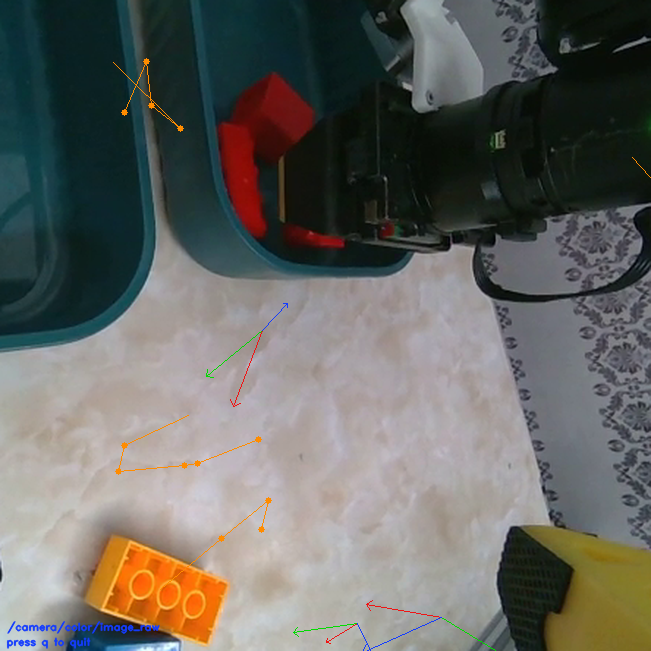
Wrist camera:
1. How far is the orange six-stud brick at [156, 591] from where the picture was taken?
Looks like 26.8 centimeters.
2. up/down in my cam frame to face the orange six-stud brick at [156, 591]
Down, in the camera frame.
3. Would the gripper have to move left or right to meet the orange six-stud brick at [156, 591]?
Left, that's it.
